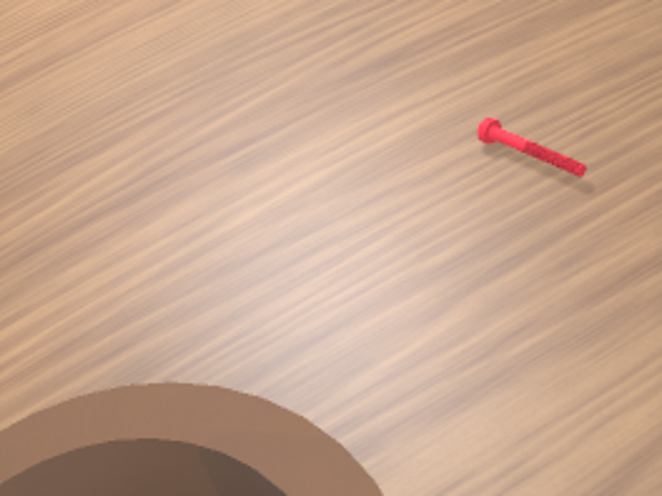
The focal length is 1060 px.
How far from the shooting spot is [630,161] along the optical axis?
0.706ft

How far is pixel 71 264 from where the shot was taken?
23.8cm

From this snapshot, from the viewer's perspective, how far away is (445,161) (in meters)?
0.230

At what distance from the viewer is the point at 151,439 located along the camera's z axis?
0.530ft

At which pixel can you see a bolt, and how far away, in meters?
[495, 134], 0.226 meters

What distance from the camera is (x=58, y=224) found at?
0.250 metres

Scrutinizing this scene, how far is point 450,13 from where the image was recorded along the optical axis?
0.275 meters

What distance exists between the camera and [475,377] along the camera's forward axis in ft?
0.604

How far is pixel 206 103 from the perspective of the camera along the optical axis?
271 millimetres
